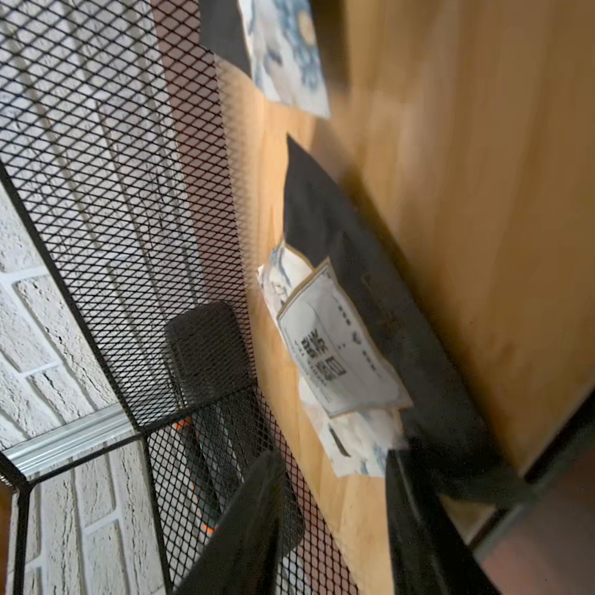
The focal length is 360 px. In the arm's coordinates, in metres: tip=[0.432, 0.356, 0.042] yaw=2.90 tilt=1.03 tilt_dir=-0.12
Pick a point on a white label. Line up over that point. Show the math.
White label: pixel (342, 344)
Going straight down, the gripper lands at: (379, 452)
Error right in the picture ~ -0.013 m
Error up in the picture ~ 0.030 m
Picture right, in the arm's axes = (cos(yaw), sin(yaw)) = (cos(2.90), sin(2.90)) = (-0.971, 0.239)
Picture up, in the arm's axes = (-sin(yaw), cos(yaw)) = (-0.239, -0.971)
Move = error right * picture right + error up * picture up = -0.013 * (-0.971, 0.239) + 0.030 * (-0.239, -0.971) = (0.005, -0.032) m
Goal = tip + move = (0.432, 0.356) + (0.005, -0.032) = (0.437, 0.324) m
Distance to move = sqrt(0.005**2 + (-0.032)**2) = 0.032 m
Lined up already (within 0.02 m)? 0.032 >= 0.02, so no
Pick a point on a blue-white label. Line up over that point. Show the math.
Blue-white label: pixel (286, 32)
Going straight down, the gripper lands at: (379, 452)
Error right in the picture ~ -0.025 m
Error up in the picture ~ 0.094 m
Picture right, in the arm's axes = (cos(yaw), sin(yaw)) = (cos(2.90), sin(2.90)) = (-0.971, 0.239)
Picture up, in the arm's axes = (-sin(yaw), cos(yaw)) = (-0.239, -0.971)
Move = error right * picture right + error up * picture up = -0.025 * (-0.971, 0.239) + 0.094 * (-0.239, -0.971) = (0.002, -0.097) m
Goal = tip + move = (0.432, 0.356) + (0.002, -0.097) = (0.434, 0.259) m
Distance to move = sqrt(0.002**2 + (-0.097)**2) = 0.097 m
Lined up already (within 0.02 m)? 0.097 >= 0.02, so no
